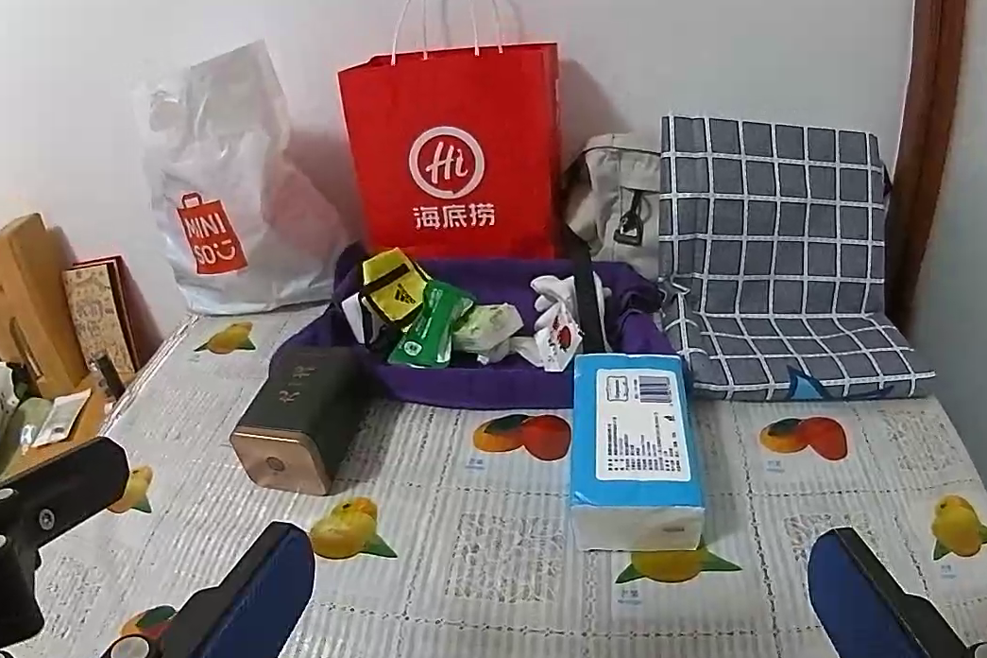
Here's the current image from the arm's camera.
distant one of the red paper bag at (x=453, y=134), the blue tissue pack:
The red paper bag
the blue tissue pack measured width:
86 mm
